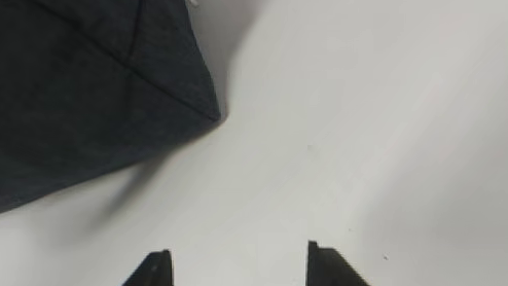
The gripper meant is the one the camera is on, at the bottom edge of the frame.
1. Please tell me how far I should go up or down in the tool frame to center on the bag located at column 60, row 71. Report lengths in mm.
23 mm up
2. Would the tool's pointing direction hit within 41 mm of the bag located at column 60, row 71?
no
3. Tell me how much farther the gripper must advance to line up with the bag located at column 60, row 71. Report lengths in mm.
around 121 mm
